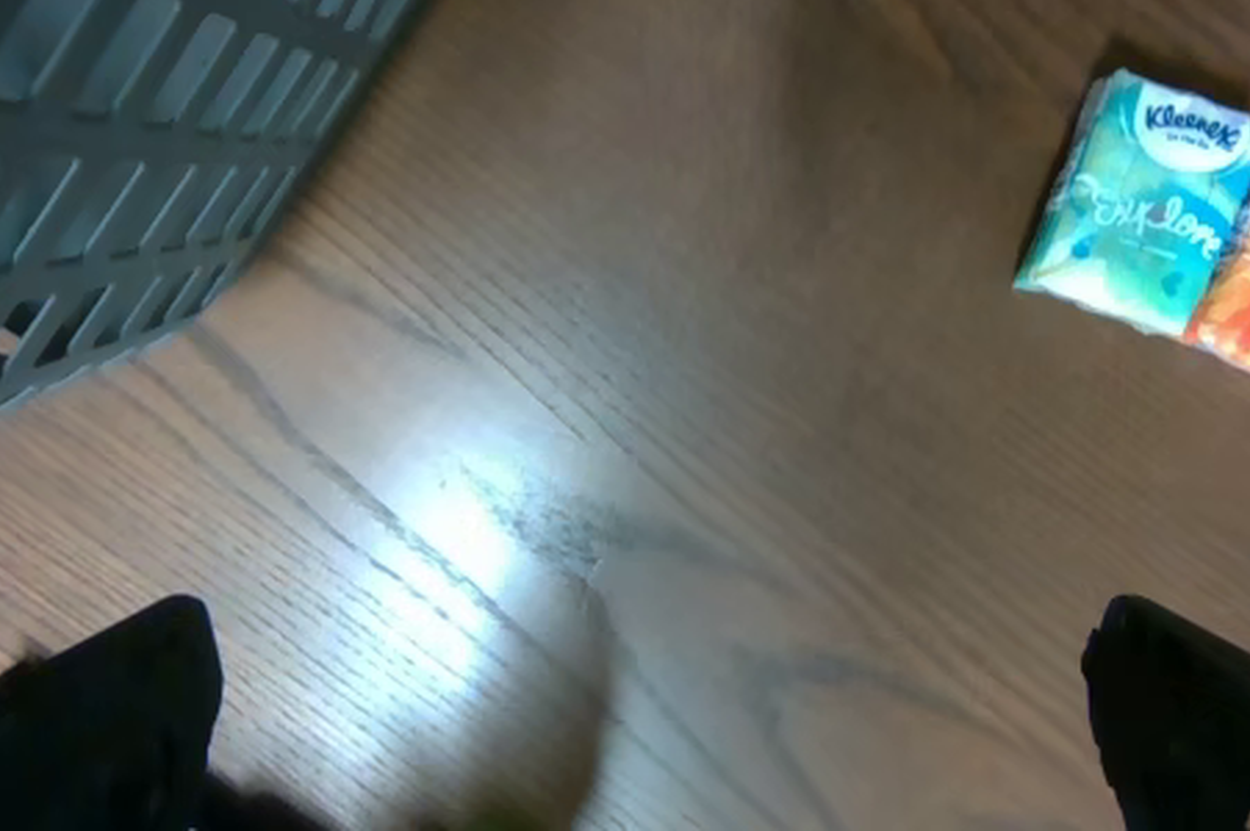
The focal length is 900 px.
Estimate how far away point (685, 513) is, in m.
0.332
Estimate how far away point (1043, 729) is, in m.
0.332
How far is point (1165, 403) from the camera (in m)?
0.318
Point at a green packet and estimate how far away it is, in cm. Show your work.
Position in the image: (1132, 239)
Edge pixels: (1105, 313), (1184, 92)
Span in pixels = √((1184 - 1105)² + (313 - 92)²) = 235 px
Physical span ≈ 7.3 cm
Distance from the camera = focal length · physical span / span in pixels = 900 · 7.3 / 235 = 28.0 cm
